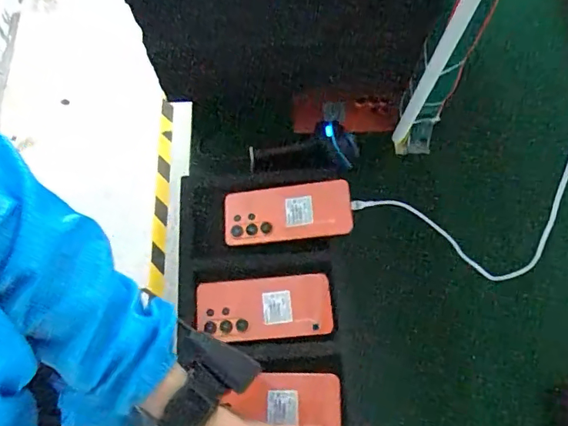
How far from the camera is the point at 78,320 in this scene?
1.268 feet

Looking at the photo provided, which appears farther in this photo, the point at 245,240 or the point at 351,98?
the point at 351,98

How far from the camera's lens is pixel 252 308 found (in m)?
0.64

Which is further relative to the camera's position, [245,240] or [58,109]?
[58,109]

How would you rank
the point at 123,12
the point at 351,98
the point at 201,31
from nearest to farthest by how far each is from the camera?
the point at 201,31, the point at 351,98, the point at 123,12

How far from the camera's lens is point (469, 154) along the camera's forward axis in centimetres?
81.6

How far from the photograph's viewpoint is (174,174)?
1659 mm

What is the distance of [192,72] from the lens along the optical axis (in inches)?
27.39

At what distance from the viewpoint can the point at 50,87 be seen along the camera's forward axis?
2.11m

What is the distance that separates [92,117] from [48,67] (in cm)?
26.4

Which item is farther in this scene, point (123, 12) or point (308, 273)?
point (123, 12)

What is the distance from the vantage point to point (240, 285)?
0.66m

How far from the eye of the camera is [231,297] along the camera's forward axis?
2.131ft

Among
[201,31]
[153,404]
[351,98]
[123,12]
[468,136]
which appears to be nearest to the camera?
[153,404]

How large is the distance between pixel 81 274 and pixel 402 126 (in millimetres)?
593

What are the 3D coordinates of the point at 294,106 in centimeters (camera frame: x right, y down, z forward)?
(2.0, -20.1, 92.6)

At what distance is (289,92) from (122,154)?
149.9 centimetres

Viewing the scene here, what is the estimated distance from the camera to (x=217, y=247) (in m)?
0.68

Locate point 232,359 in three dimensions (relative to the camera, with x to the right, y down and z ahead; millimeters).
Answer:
(-49, 137, 459)

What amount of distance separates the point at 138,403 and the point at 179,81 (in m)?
0.48

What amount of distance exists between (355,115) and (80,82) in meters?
1.65

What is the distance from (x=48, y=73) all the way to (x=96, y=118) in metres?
0.26

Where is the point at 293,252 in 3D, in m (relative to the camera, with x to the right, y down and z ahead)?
(0.013, 0.054, 0.669)
